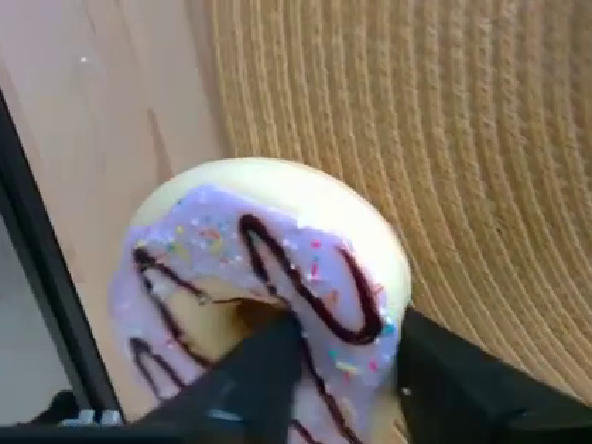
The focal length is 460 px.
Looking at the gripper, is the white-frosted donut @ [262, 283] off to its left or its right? The white-frosted donut @ [262, 283] lies to the gripper's left.
